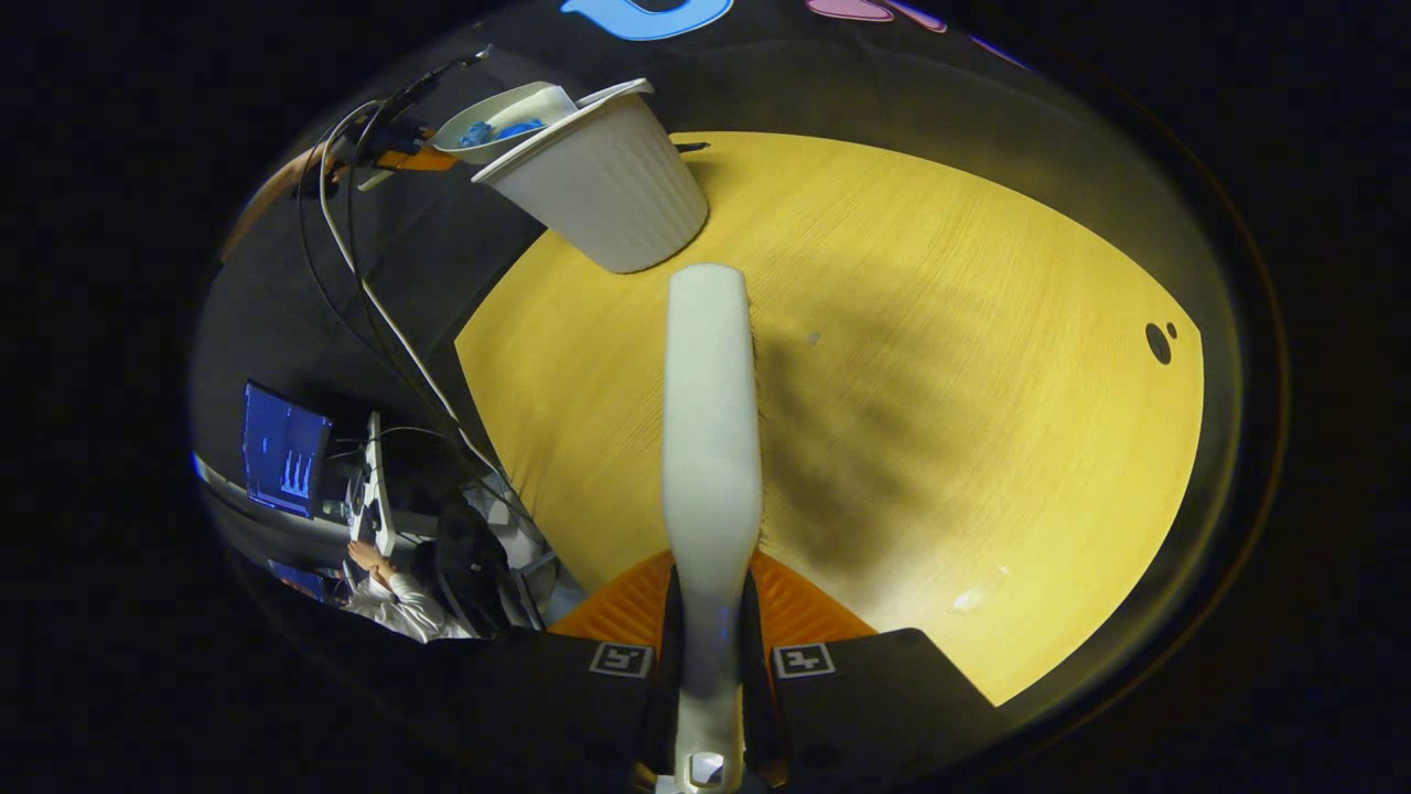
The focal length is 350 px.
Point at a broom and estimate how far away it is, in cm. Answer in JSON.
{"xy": [711, 441], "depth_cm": 9.8}
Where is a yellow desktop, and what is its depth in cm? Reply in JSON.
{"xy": [937, 387], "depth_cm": 18.8}
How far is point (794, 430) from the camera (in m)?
0.22
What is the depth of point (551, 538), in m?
0.28
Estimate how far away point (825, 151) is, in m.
0.29
